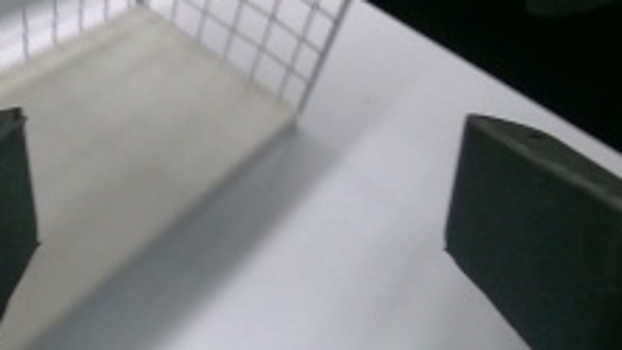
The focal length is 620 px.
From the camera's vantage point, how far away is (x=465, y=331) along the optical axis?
373mm

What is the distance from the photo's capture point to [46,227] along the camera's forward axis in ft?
0.990

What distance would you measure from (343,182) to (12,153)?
336 millimetres

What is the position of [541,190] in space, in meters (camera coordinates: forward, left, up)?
(0.094, -0.032, -0.002)

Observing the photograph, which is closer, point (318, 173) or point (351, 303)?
point (351, 303)

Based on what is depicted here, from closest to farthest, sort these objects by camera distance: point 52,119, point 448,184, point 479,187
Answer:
point 479,187 → point 52,119 → point 448,184

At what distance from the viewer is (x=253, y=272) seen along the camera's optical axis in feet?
1.137

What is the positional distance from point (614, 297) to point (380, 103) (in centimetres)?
41.3

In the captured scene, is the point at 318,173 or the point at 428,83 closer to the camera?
the point at 318,173

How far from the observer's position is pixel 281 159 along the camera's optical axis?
413 millimetres

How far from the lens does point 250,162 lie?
1.315 feet

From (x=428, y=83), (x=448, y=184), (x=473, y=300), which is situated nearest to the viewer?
(x=473, y=300)

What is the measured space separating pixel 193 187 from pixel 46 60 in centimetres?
13.7

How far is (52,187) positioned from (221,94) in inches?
5.52

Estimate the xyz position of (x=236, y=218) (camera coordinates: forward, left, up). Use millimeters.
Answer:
(367, 46, -26)

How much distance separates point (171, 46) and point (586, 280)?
388 mm

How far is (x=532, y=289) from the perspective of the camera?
0.315ft

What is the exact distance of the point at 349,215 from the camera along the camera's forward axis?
40.1cm

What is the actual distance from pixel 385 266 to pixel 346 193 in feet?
0.186

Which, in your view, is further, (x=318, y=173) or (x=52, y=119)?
(x=318, y=173)

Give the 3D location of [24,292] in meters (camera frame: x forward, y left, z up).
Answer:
(0.274, 0.136, -0.056)

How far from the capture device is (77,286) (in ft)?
0.940

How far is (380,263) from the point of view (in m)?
0.383
